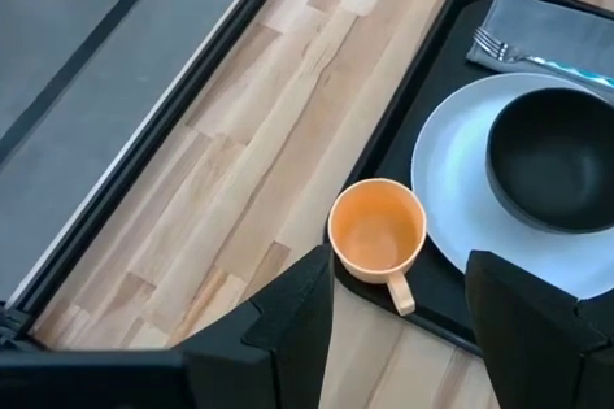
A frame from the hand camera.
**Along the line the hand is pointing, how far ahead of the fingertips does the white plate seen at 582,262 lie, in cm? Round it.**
The axial distance from the jaws to the white plate seen at 582,262 is 29 cm.

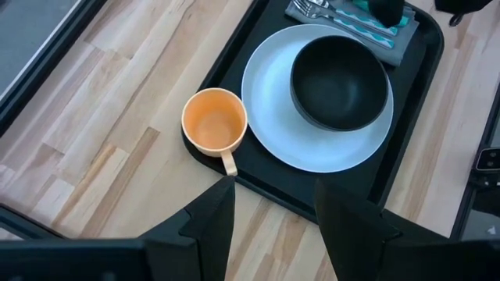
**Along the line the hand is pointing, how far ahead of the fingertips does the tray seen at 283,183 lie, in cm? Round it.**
The axial distance from the jaws to the tray seen at 283,183 is 27 cm.

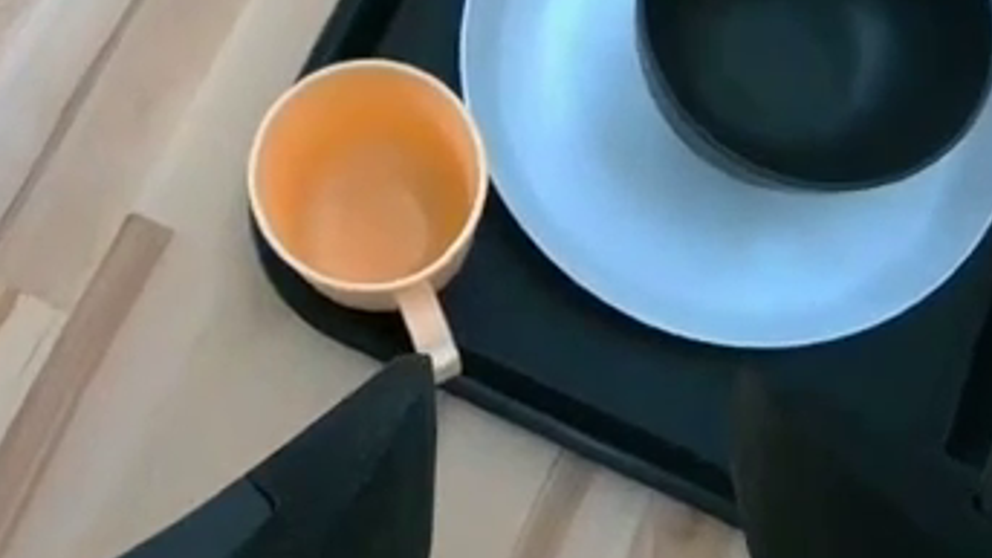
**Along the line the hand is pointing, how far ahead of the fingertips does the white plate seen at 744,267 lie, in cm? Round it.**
The axial distance from the jaws to the white plate seen at 744,267 is 31 cm.

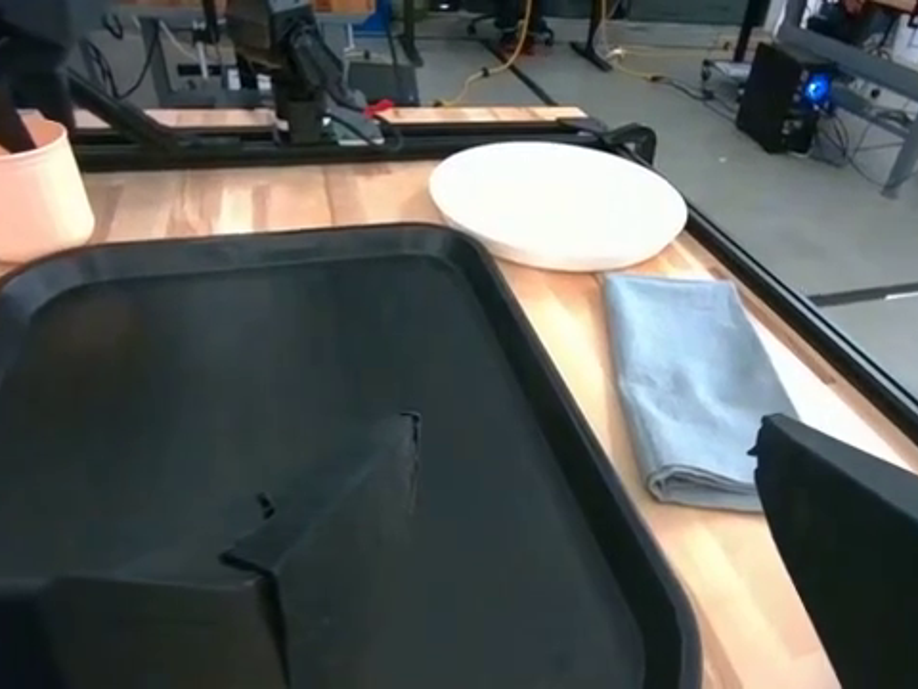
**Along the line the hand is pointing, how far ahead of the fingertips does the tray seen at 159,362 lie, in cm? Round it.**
The axial distance from the jaws to the tray seen at 159,362 is 28 cm.

